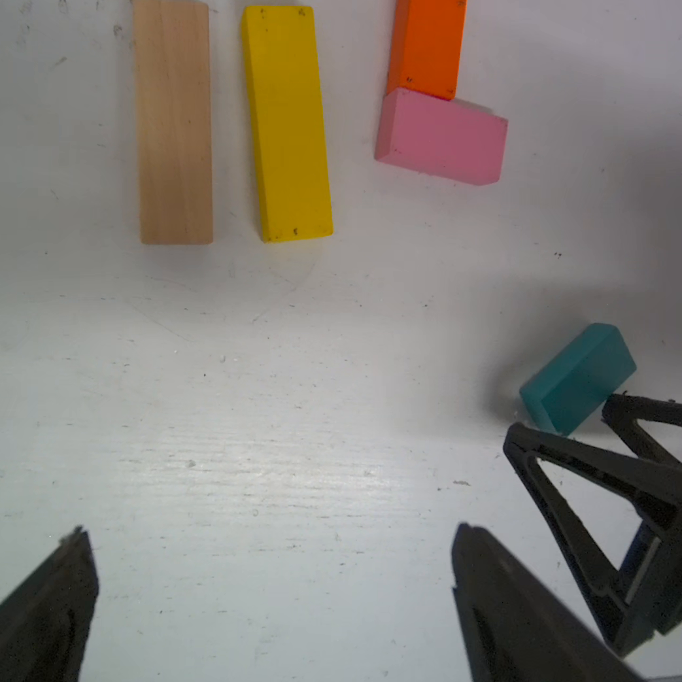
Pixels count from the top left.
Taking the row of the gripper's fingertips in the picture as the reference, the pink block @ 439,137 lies above it.
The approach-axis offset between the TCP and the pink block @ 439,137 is 14.5 cm.
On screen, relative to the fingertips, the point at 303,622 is lower.
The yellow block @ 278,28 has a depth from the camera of 18.0 cm.
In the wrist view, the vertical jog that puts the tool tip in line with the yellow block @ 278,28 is 10.1 cm up.
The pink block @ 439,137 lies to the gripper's right.
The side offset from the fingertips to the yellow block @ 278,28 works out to 0.2 cm left.
